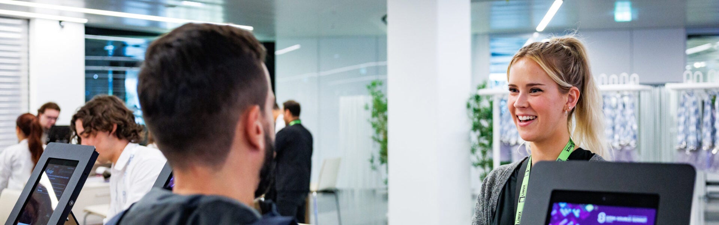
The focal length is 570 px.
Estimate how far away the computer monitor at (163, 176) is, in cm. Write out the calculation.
Opposite edges: (167, 162), (153, 187)
Physical size ~ 8.9 cm
Size in the image = sqrt((167 - 153)**2 + (187 - 162)**2) = 29 px
Depth = focal length * physical size / size in the image = 570 * 8.9 / 29 = 174.9 cm
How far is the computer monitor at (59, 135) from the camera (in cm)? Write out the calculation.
Opposite edges: (47, 134), (72, 134)
Physical size ~ 19.5 cm
Size in the image = 72 - 47 = 25 px
Depth = focal length * physical size / size in the image = 570 * 19.5 / 25 = 444.6 cm
